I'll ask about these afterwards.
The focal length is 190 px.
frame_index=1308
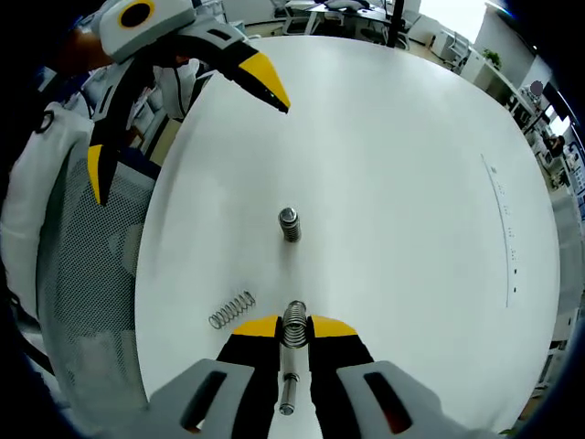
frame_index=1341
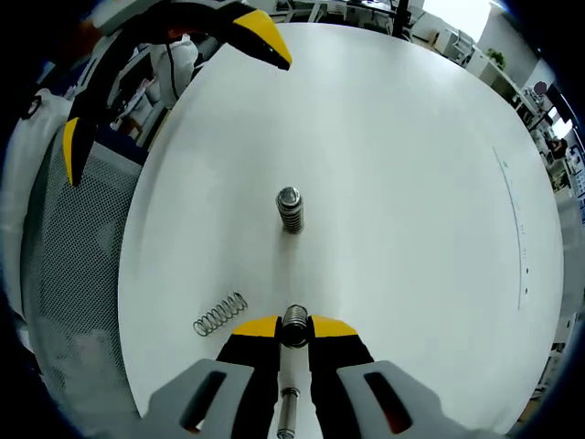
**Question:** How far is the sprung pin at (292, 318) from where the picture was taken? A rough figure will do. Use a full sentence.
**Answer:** The sprung pin at (292, 318) lies at roughly 4 in from the camera.

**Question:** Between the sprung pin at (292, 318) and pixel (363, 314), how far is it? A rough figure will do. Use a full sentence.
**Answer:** A string stretched from pixel (363, 314) to the sprung pin at (292, 318) would measure 3 in.

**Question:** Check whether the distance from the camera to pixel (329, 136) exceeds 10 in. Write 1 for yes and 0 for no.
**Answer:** 0

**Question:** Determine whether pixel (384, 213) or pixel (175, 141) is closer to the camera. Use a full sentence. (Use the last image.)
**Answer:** In the depth comparison of pixel (384, 213) and pixel (175, 141), the closer one is pixel (384, 213).

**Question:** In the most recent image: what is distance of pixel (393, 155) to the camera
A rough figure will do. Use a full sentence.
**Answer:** The camera's distance to pixel (393, 155) comes out to 7 in.

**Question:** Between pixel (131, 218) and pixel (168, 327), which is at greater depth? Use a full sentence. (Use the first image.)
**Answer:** Between pixel (131, 218) and pixel (168, 327), the one lying at greater depth is pixel (131, 218).

